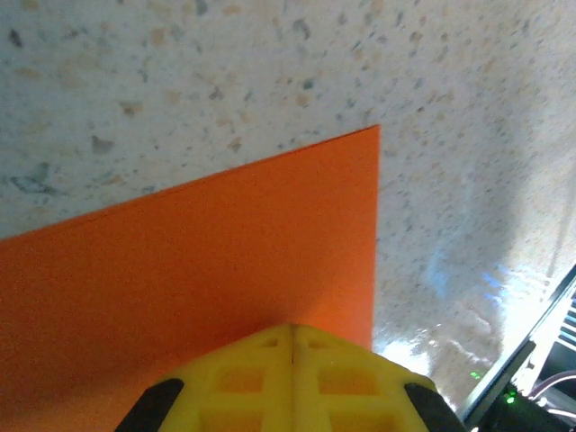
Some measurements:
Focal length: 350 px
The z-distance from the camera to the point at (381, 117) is 9.4 cm.
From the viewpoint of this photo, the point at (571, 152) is 23.9 cm away.
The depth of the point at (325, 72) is 7.6 cm.
